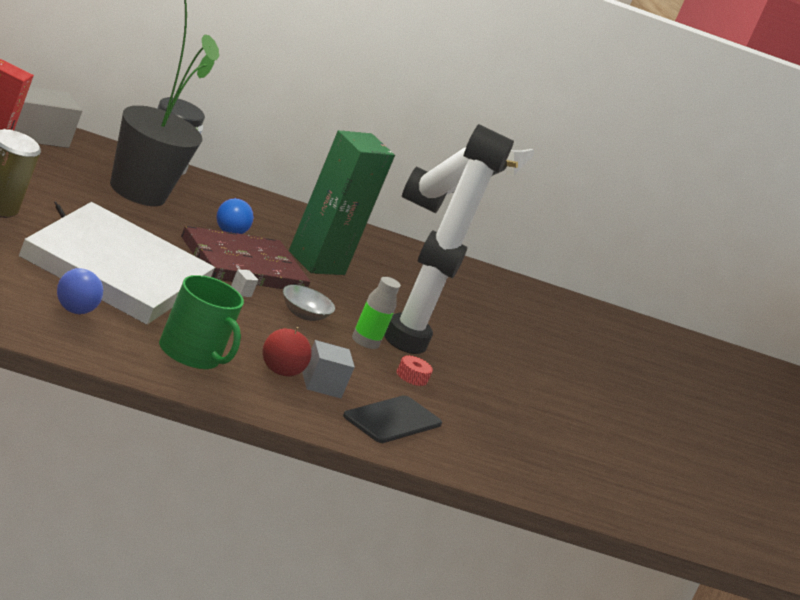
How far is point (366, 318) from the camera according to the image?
429.0 centimetres

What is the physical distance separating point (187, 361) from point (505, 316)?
0.747 meters

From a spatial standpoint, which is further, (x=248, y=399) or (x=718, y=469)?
(x=718, y=469)

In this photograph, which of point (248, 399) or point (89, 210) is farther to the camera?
point (89, 210)

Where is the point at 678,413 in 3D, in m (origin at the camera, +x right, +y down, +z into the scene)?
(0.435, 0.177, 4.527)

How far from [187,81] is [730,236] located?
986mm

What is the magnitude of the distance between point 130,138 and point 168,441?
706 millimetres

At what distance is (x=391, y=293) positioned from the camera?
427.5 cm

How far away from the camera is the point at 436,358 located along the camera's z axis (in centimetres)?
436.5

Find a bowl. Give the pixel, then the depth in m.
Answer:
[307, 303], 4.345 m

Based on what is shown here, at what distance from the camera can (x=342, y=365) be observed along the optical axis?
409.4 cm

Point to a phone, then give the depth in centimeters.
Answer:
(392, 419), 410.3 centimeters

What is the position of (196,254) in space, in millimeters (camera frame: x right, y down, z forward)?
(-305, -68, 4353)

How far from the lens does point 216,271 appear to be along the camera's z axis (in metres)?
4.306

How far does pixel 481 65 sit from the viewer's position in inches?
183.47

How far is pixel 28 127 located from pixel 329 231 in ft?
1.626

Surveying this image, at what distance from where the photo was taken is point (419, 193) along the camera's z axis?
173.57 inches

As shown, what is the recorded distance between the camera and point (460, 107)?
15.385 feet

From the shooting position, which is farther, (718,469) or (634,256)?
(634,256)
